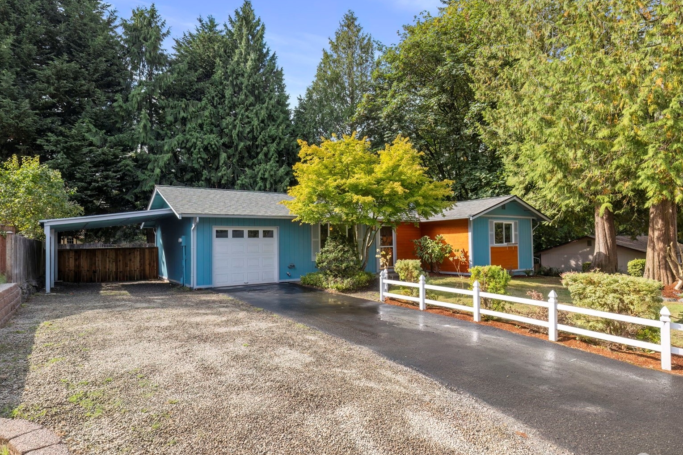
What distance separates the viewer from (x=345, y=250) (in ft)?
41.9

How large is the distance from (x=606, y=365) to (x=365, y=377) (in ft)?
11.1

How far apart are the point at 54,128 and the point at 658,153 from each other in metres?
27.1

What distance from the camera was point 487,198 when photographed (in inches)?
735

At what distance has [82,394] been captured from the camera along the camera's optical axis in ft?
13.6

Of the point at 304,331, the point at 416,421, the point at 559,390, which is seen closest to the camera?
the point at 416,421

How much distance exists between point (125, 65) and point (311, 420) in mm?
29591

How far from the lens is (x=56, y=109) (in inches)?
876

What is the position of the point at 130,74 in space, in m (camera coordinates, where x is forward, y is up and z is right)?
(25.61, 10.28, -14.18)

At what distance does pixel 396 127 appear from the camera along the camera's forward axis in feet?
83.4

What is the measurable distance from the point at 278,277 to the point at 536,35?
1458 cm

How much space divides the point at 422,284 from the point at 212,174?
825 inches

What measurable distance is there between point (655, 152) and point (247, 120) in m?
23.7

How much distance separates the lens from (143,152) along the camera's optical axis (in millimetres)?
24085

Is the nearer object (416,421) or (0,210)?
(416,421)

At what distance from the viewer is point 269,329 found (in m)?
7.16

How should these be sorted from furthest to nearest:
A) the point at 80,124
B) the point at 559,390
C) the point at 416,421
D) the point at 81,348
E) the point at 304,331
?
1. the point at 80,124
2. the point at 304,331
3. the point at 81,348
4. the point at 559,390
5. the point at 416,421

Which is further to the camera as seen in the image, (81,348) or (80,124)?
(80,124)

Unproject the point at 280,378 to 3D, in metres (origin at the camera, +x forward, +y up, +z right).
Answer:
(4.67, -1.87, -0.76)

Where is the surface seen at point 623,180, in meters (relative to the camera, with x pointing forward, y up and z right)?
(12.40, 1.55, 9.24)

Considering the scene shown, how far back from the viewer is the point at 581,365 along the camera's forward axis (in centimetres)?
524

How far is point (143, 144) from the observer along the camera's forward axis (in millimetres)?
24574

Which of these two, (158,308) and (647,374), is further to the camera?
(158,308)
